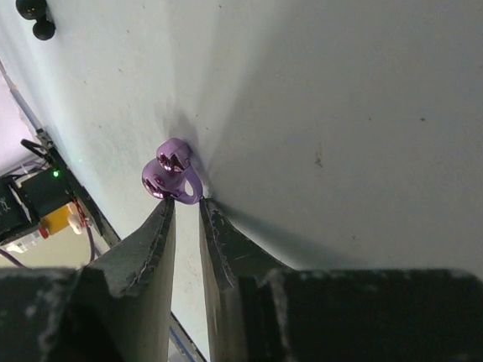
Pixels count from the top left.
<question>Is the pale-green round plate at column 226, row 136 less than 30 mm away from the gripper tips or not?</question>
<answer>I don't see the pale-green round plate anywhere in the frame.</answer>
